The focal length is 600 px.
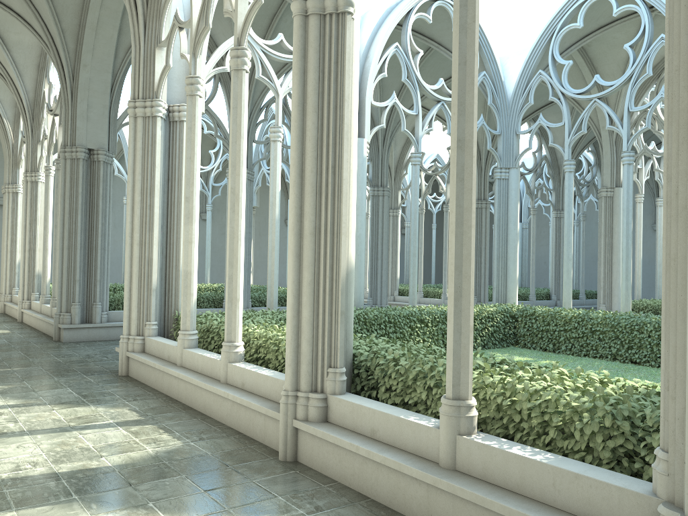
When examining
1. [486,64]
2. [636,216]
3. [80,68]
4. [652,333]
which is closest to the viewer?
[652,333]

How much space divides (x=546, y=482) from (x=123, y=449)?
3664mm

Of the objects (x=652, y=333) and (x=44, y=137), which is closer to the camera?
(x=652, y=333)

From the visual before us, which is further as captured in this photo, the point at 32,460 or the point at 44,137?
the point at 44,137

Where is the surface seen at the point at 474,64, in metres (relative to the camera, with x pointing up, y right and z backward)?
(1.27, 0.86, -3.91)

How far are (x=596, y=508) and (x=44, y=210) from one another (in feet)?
49.5

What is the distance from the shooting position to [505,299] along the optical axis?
13843 mm

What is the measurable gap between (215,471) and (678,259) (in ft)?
12.1

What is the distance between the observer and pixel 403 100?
17.4 metres

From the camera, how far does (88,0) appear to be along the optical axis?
11.8m

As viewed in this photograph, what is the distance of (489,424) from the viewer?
4227 mm

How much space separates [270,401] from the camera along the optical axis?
5693 millimetres

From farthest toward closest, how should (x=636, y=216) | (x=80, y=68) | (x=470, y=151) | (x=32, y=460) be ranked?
(x=636, y=216)
(x=80, y=68)
(x=32, y=460)
(x=470, y=151)

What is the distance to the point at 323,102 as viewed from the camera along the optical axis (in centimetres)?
512

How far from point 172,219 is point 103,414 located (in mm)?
3406

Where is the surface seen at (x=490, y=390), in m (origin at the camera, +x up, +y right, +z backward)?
(-0.92, 1.02, -4.14)

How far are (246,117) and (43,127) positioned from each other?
39.1 feet

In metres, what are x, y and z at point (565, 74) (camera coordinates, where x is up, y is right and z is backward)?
(3.95, 4.76, -12.82)

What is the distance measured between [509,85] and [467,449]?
1254cm

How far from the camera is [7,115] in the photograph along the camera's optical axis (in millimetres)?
18609

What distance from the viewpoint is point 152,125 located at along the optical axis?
879 cm

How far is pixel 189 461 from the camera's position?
4972mm

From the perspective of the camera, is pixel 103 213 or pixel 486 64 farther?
pixel 486 64
